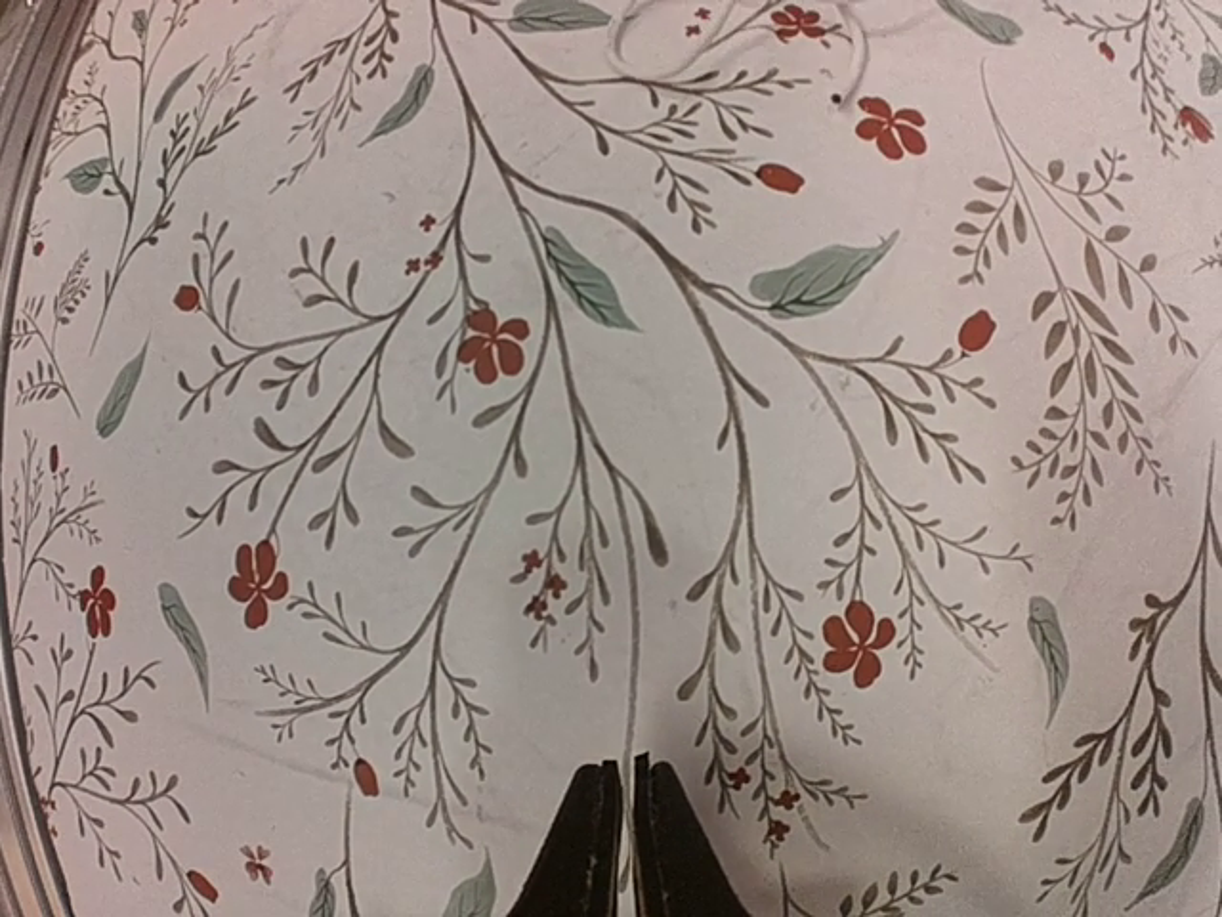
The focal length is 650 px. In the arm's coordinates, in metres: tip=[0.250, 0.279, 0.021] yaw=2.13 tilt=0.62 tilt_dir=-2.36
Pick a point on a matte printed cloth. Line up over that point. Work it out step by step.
Matte printed cloth: pixel (573, 478)
Where the gripper would land: (635, 758)
Gap right in the image ≈ -0.010 m
Gap up in the image ≈ 0.051 m
Image right, in the arm's axes = (cos(yaw), sin(yaw)) = (cos(2.13), sin(2.13)) = (-0.531, 0.848)
Image up, in the arm's axes = (-sin(yaw), cos(yaw)) = (-0.848, -0.531)
Move = gap right · image right + gap up · image up = -0.010 · (-0.531, 0.848) + 0.051 · (-0.848, -0.531) = (-0.038, -0.036) m
Target = tip + move = (0.250, 0.279) + (-0.038, -0.036) = (0.212, 0.243) m
Distance to move = √((-0.038)² + (-0.036)²) = 0.052 m
Already lined up (within 0.02 m)? 0.052 ≥ 0.02, so no
